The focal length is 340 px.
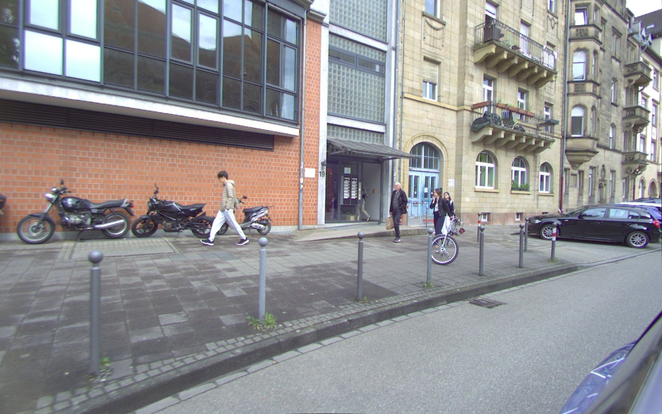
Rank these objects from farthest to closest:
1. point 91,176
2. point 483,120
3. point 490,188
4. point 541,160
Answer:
point 541,160, point 490,188, point 483,120, point 91,176

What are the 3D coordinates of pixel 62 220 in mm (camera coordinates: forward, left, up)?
(7672, 5925, -367)

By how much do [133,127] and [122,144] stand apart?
1.67 feet

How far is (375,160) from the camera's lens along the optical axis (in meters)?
14.1

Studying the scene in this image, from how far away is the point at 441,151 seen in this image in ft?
52.3

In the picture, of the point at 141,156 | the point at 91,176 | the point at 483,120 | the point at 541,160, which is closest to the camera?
the point at 91,176

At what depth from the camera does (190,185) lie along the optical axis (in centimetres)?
980

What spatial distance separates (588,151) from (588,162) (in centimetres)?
274

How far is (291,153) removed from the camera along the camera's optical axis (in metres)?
11.5

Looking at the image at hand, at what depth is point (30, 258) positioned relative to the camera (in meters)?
6.11

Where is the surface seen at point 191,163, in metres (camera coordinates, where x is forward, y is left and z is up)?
(9.77, 3.85, 1.09)

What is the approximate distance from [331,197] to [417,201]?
3885 mm

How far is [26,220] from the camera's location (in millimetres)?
7294

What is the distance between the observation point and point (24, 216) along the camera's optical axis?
745cm

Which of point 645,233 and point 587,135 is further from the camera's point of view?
point 587,135

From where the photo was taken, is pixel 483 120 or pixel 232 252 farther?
pixel 483 120

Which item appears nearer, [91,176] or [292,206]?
[91,176]

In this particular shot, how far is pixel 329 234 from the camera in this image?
34.8 ft

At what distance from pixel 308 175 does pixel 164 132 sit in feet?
15.3

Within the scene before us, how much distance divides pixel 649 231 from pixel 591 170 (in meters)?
15.6

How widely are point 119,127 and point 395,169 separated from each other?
985 cm

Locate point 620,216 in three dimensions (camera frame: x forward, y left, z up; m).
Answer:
(12.40, -10.64, -0.48)

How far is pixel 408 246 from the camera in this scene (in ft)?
31.4
